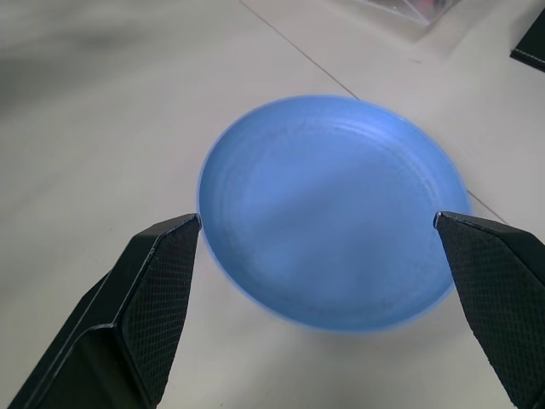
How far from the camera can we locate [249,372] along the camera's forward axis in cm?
19.4

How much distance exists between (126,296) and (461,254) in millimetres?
83

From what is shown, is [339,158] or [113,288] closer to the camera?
[113,288]

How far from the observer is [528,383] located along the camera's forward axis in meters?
0.07

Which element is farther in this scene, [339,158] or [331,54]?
[331,54]

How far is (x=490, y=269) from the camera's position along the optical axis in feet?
0.25

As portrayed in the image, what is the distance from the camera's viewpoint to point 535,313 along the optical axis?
0.06 meters

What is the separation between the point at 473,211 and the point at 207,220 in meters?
0.21

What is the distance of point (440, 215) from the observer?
101mm

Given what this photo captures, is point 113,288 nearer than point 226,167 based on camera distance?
Yes

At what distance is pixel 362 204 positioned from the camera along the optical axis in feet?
0.85

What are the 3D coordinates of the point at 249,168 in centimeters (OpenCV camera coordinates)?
(-1.5, -2.9, 27.0)

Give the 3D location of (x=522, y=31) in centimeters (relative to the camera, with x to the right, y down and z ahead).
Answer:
(32.0, -21.7, 41.9)

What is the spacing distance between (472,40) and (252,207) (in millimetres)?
364

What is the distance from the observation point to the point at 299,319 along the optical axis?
200 millimetres

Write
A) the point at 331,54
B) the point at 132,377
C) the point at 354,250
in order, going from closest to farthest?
the point at 132,377
the point at 354,250
the point at 331,54

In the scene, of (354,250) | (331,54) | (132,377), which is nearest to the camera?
(132,377)

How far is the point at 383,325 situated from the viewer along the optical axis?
0.635ft

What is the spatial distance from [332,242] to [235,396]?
0.12 meters

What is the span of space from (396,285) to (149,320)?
0.628ft

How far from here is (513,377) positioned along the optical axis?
0.07 meters

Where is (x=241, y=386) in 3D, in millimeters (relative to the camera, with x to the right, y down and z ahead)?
(-15, 104, 190)

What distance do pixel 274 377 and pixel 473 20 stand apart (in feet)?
1.59
